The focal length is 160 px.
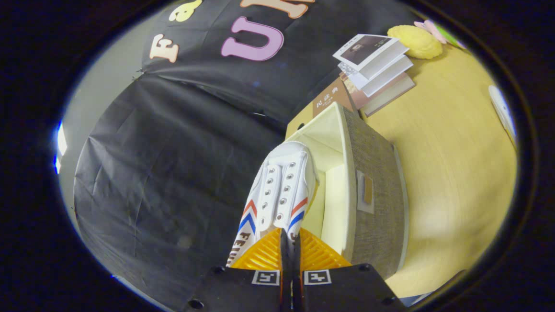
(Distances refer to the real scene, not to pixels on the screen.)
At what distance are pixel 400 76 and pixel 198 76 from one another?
3.662ft

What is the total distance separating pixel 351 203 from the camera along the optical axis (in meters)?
0.113

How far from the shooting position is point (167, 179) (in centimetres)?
64.2

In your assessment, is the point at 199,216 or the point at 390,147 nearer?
the point at 390,147

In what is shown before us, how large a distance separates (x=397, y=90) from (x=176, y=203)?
96.3 cm

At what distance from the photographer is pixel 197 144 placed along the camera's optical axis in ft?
2.643

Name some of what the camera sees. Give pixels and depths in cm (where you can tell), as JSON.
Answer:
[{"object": "white canvas shoe", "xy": [280, 190], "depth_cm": 14.3}, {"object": "storage box", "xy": [377, 190], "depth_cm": 14.6}, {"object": "yellow wooden table", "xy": [450, 147]}]

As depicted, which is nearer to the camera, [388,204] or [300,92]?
[388,204]

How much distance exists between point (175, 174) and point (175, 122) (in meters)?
0.360

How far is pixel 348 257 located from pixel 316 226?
0.831 ft

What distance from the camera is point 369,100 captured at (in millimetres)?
319

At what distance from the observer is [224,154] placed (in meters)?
0.868

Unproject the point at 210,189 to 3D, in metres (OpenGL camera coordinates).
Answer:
(-0.352, -0.194, -0.749)

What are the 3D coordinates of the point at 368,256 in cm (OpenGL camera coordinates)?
(8.3, -10.7, -9.9)

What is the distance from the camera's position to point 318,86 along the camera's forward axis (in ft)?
2.705

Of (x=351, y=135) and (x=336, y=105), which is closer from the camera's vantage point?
(x=351, y=135)

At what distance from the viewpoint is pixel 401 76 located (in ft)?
0.756

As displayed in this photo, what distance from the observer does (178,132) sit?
76.8 centimetres
